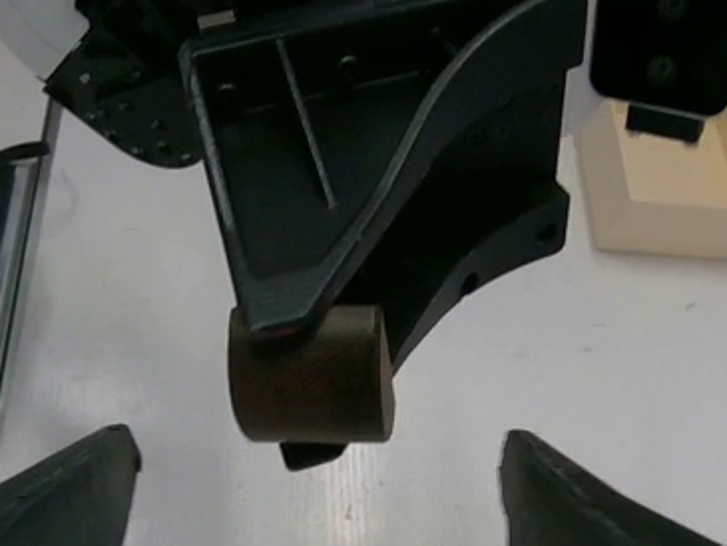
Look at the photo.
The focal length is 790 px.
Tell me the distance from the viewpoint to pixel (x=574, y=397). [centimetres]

roughly 59.9 centimeters

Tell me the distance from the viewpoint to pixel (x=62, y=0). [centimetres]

roughly 28.7 centimeters

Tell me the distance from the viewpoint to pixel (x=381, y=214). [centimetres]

roughly 16.6 centimeters

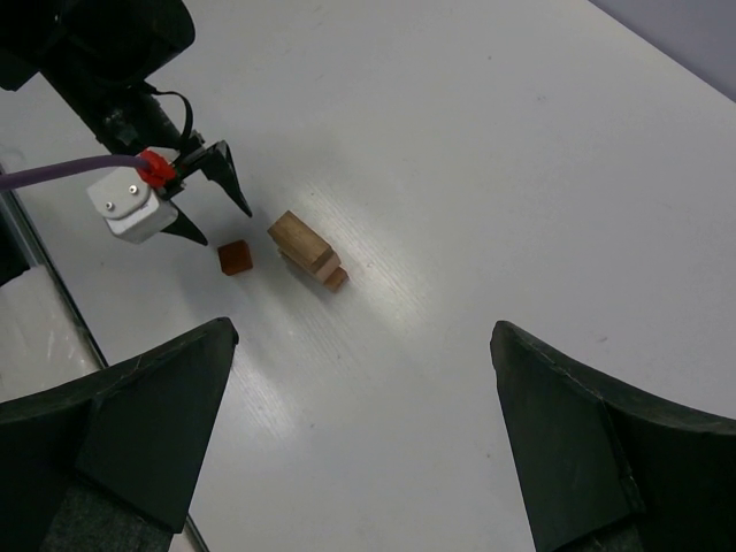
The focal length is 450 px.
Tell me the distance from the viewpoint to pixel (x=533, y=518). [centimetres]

roughly 10.9 centimeters

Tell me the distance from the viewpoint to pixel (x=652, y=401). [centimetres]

roughly 8.2 centimeters

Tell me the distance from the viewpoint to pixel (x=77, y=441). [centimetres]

roughly 7.4 centimeters

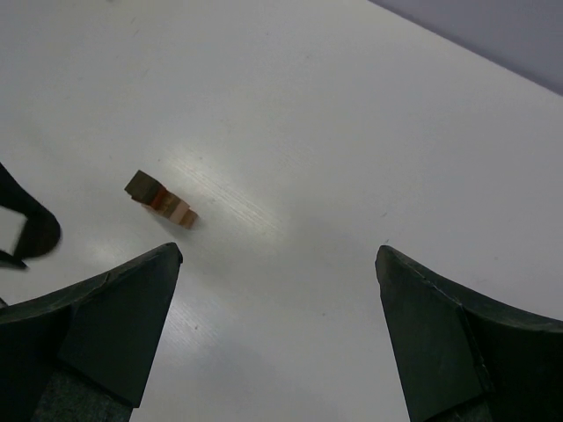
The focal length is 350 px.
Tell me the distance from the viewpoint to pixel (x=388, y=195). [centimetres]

roughly 46.6 centimeters

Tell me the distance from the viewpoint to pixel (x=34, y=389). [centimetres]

roughly 6.8 centimeters

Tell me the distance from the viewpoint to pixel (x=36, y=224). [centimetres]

roughly 24.3 centimeters

